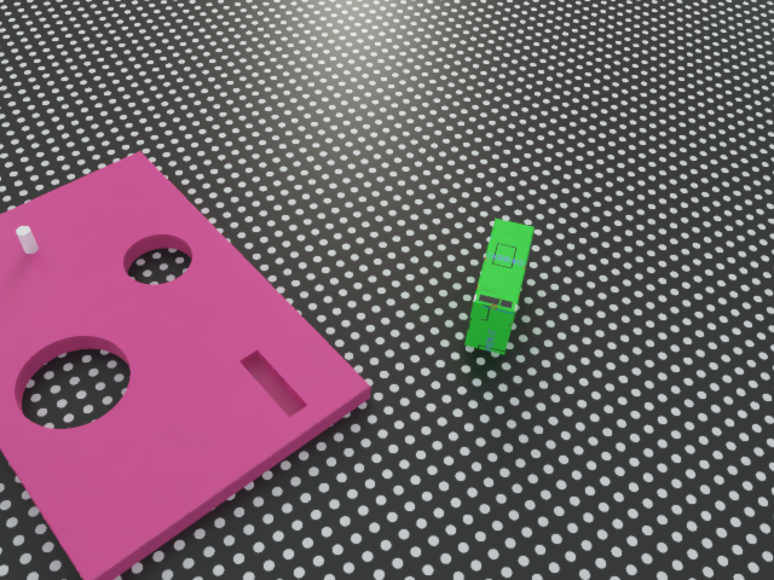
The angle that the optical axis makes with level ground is 51 deg.
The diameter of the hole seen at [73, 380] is 5.1 cm.
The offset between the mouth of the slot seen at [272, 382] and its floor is 0.6 cm.
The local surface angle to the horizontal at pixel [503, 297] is 0 deg.
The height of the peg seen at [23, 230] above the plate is 1.4 cm.
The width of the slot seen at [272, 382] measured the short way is 1.0 cm.
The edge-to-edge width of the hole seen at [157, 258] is 3.5 cm.
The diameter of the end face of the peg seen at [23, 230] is 0.7 cm.
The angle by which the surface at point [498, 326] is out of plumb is 0 deg.
